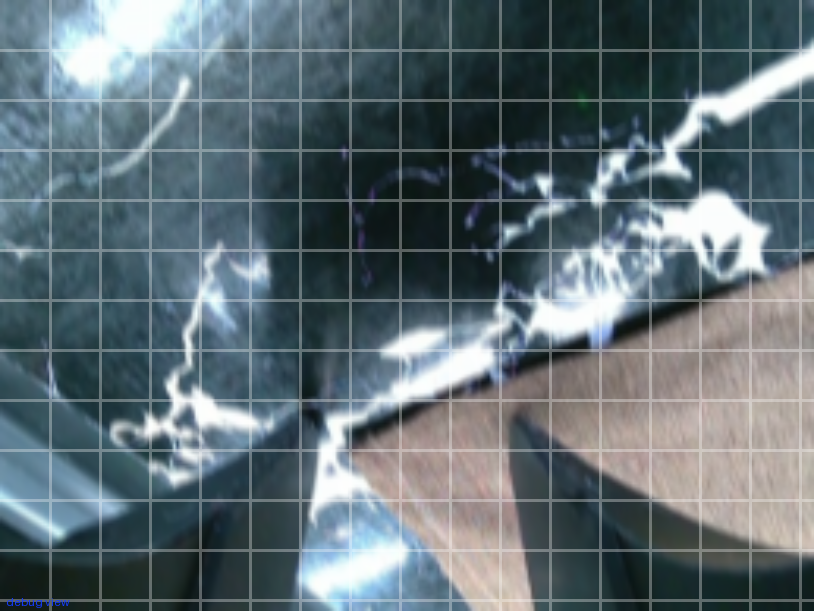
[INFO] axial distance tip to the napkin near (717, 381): 0.6 centimetres
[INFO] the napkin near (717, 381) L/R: right
